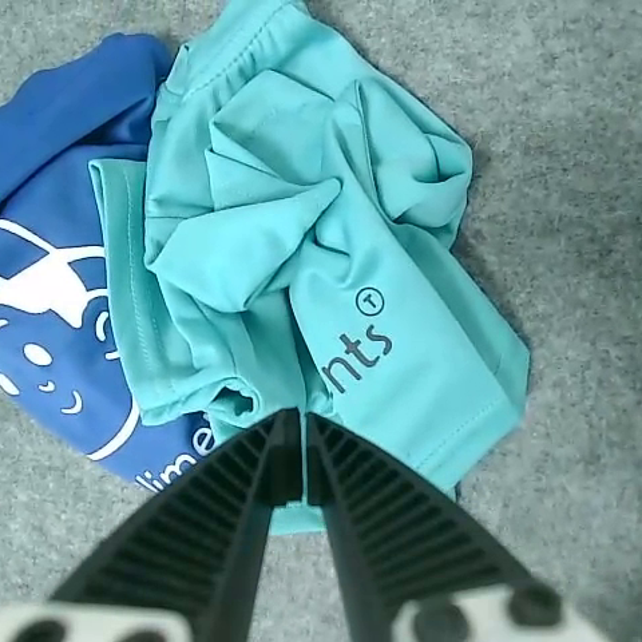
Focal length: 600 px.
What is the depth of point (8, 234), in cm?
22.7
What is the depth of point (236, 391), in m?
0.225
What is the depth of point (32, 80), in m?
0.257
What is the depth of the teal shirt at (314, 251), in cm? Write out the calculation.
Physical size ≈ 15.0 cm
Endpoints: (111, 309), (463, 209)
Size in pixels = √((463 - 111)² + (309 - 209)²) = 366 px
Depth = focal length · physical size / size in pixels = 600 · 15.0 / 366 = 24.6 cm
